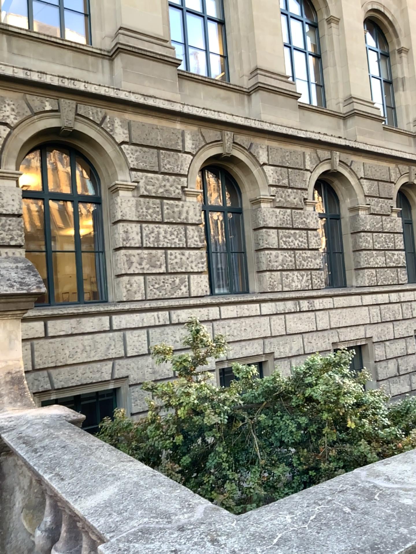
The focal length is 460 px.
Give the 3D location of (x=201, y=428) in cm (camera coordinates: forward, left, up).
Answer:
(298, 4, -102)

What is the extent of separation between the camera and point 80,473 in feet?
5.65

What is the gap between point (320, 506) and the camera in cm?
134

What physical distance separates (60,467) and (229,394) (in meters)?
1.34

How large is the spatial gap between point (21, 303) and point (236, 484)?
2.00 m

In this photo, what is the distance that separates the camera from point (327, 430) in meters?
2.80

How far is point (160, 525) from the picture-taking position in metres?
1.29

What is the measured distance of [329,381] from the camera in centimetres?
274

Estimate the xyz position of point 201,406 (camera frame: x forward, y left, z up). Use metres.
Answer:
(2.80, 0.03, -0.82)

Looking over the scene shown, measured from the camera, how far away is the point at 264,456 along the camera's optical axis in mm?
2945

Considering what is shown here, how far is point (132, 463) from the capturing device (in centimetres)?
177

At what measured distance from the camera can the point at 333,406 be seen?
8.96ft

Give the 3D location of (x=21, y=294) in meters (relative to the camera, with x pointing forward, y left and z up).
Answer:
(3.44, 1.38, -0.17)

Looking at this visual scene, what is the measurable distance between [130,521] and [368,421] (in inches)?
77.6

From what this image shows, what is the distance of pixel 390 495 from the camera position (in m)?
1.40
